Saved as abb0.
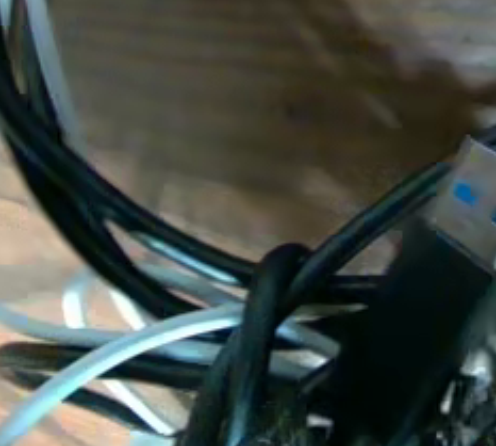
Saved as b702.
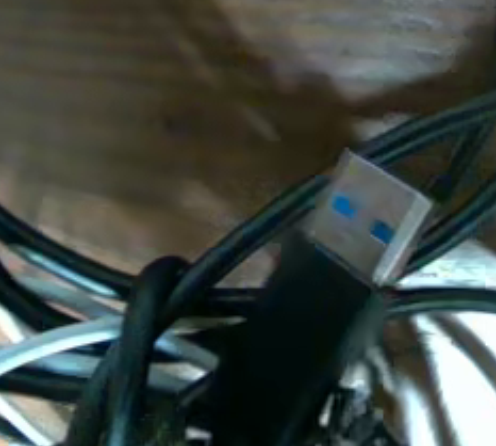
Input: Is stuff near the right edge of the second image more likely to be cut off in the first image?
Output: Yes
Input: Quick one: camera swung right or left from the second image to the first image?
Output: Left
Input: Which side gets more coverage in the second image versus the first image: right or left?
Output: Right
